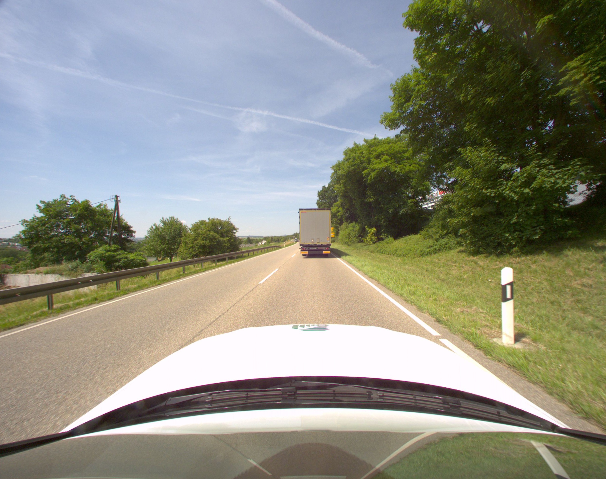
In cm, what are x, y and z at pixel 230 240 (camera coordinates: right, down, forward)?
(-793, 20, 2343)

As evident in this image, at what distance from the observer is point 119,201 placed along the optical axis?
2566 cm

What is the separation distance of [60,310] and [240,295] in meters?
4.37

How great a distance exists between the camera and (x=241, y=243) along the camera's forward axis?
79.6ft

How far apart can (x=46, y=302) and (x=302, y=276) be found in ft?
27.8

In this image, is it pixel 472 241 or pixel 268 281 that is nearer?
pixel 268 281

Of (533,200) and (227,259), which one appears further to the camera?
(227,259)

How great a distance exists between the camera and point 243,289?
7108mm

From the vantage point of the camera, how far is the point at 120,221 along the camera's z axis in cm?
2678

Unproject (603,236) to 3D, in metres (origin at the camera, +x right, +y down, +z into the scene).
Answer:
(11.49, -0.06, 8.79)

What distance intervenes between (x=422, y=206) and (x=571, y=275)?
66.3ft

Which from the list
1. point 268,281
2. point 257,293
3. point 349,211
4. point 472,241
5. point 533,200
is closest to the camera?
point 257,293

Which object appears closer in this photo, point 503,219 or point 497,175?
point 497,175

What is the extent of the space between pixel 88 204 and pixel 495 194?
111ft

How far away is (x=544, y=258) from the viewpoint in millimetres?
8901

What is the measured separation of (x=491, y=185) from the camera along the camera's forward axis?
10296mm

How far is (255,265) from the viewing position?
14814 mm

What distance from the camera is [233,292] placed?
6.74 m

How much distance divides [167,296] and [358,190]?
2544 cm

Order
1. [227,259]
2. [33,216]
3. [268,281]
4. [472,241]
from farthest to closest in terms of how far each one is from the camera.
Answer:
[33,216] > [227,259] > [472,241] > [268,281]

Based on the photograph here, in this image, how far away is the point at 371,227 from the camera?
2905cm

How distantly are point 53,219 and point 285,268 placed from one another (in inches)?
1038

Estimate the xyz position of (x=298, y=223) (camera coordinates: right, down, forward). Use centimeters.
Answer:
(-68, -110, 1762)
